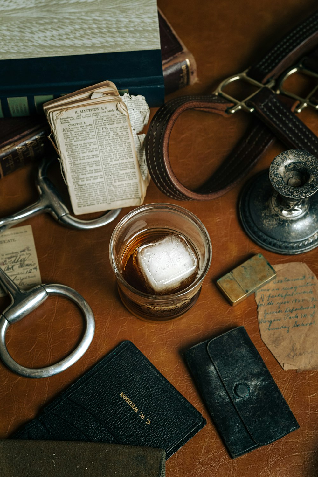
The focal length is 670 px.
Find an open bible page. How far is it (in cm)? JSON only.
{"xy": [99, 156], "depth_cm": 64.8}
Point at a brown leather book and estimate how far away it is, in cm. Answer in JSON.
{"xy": [175, 59], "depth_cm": 69.0}
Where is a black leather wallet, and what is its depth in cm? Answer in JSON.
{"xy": [119, 407], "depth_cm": 59.8}
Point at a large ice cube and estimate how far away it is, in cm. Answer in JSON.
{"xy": [166, 263], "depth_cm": 59.5}
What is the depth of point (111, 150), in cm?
64.9
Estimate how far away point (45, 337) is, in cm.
62.3
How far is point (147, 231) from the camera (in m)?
0.629
